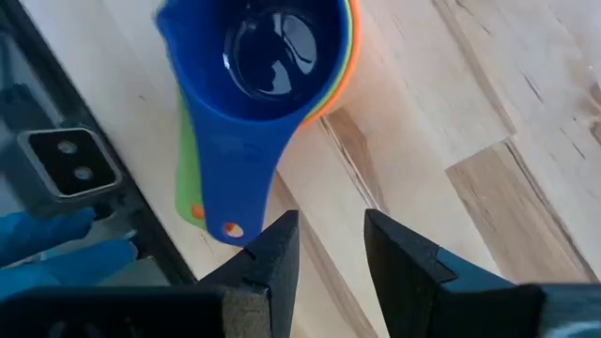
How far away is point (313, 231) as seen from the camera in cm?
19.8

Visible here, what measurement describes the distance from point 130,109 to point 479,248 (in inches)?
9.52

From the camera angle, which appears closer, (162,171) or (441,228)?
(441,228)

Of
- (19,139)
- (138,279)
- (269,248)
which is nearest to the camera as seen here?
(269,248)

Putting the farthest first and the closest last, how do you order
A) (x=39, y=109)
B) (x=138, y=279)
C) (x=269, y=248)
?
1. (x=138, y=279)
2. (x=39, y=109)
3. (x=269, y=248)

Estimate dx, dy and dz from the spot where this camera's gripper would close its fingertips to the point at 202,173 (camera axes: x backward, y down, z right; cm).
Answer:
(-3.1, -1.7, -5.8)

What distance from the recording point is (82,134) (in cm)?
19.1

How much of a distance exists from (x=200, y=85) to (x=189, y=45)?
20 mm

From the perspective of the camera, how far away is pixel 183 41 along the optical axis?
0.133m

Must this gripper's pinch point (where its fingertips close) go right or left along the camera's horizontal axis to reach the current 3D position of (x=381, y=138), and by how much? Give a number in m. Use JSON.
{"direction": "right", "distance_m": 0.034}

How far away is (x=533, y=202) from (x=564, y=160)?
0.028m

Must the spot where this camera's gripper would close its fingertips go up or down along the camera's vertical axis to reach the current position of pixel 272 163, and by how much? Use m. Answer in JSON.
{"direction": "up", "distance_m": 0.021}

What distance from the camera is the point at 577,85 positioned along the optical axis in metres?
0.162

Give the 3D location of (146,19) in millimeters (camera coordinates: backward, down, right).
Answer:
(-193, -96, -102)

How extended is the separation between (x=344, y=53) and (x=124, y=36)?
0.519 ft

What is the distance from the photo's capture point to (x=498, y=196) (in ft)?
0.581

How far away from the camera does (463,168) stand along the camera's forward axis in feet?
0.583

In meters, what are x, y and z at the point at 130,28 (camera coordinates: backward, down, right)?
(-0.196, -0.092, -0.115)

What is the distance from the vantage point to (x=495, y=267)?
0.604ft

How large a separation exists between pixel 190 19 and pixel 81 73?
0.125 m

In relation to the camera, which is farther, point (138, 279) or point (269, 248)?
point (138, 279)

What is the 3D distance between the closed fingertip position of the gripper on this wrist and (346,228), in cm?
8.9

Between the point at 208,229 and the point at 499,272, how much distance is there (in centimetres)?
17.3

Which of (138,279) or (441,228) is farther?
(138,279)

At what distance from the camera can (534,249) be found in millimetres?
179

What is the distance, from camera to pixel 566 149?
0.549 feet

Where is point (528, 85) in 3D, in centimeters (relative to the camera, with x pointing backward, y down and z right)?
(-16.5, -4.6, 12.2)
